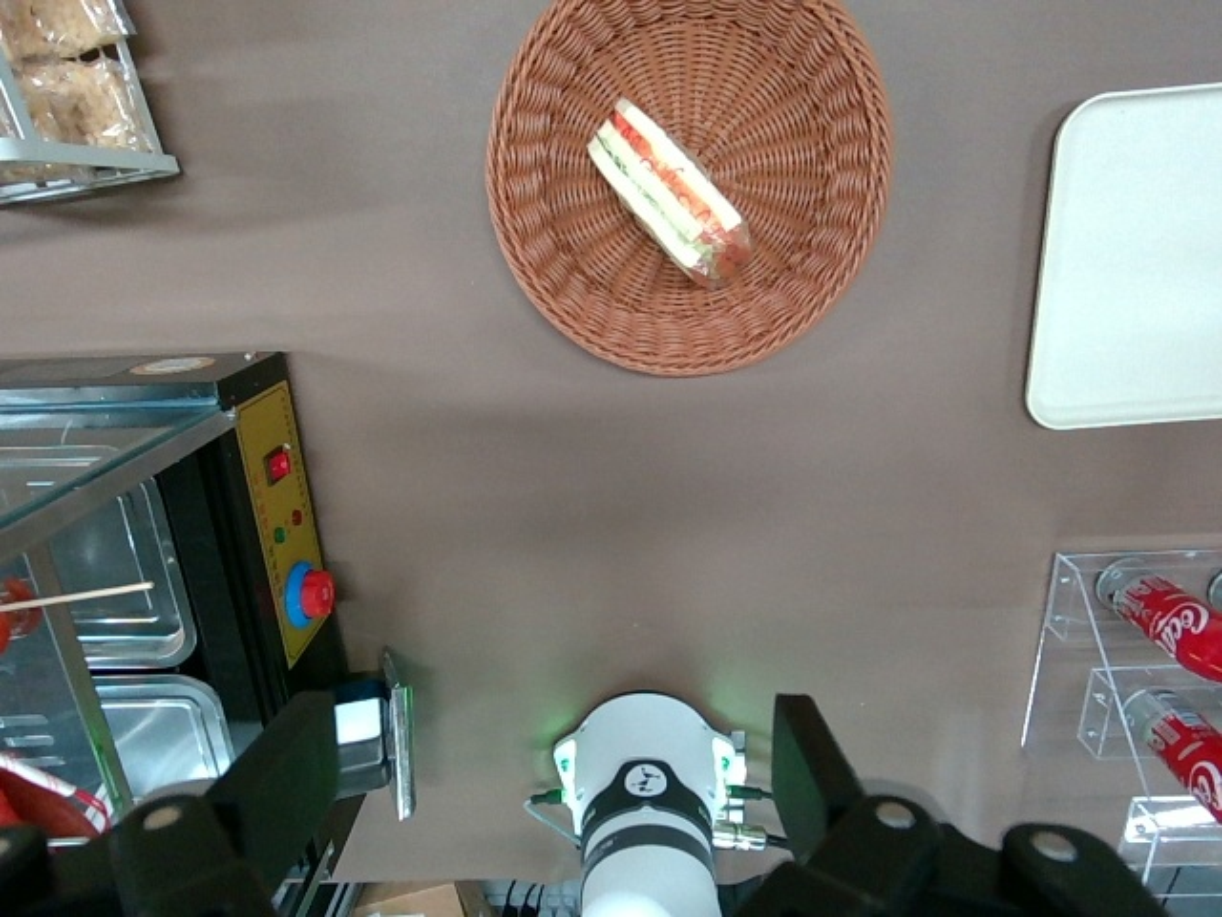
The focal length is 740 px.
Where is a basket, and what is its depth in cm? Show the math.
Location: (575, 287)
Edges: (487, 188), (888, 188)
Apparent span = 888 - 487 = 401 px
Real span: about 29.2 cm
Distance from the camera = focal length * real span / apparent span = 740 * 29.2 / 401 = 53.9 cm
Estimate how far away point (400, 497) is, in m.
0.69
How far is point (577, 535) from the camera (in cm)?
70.0
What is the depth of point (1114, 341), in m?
0.62
